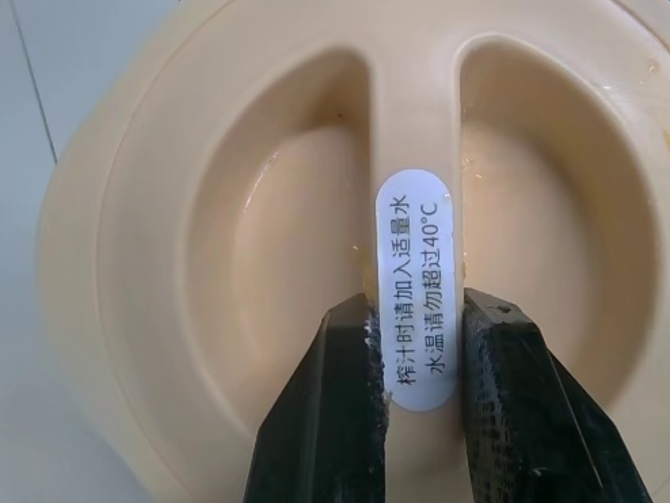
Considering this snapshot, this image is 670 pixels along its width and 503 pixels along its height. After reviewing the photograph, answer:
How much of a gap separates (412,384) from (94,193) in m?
0.070

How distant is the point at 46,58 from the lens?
0.315 m

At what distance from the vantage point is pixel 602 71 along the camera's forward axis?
99 mm

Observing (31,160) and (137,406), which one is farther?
(31,160)

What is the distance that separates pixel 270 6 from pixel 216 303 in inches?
2.27

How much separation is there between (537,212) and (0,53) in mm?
333

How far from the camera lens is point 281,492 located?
60 mm

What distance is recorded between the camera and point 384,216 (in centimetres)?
9.2

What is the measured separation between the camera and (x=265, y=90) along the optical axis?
0.326 ft

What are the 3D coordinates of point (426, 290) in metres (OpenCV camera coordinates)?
(0.015, 0.007, 0.089)

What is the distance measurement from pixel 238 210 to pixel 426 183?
0.142 ft

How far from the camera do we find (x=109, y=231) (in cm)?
10.4

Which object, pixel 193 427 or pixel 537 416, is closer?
pixel 537 416

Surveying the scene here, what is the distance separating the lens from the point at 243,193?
115 mm

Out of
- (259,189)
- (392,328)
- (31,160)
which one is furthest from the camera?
(31,160)

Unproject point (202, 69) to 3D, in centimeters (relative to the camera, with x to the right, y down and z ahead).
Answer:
(-2.4, -3.3, 10.1)

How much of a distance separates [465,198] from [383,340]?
36mm

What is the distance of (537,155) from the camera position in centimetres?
11.1

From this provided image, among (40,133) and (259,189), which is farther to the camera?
(40,133)

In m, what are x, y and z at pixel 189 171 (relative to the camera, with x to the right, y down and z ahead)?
(-0.027, -0.015, 0.102)

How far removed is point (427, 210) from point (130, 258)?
5.6cm

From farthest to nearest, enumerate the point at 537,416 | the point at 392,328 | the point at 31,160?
the point at 31,160, the point at 392,328, the point at 537,416

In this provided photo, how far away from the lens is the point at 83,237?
0.105m
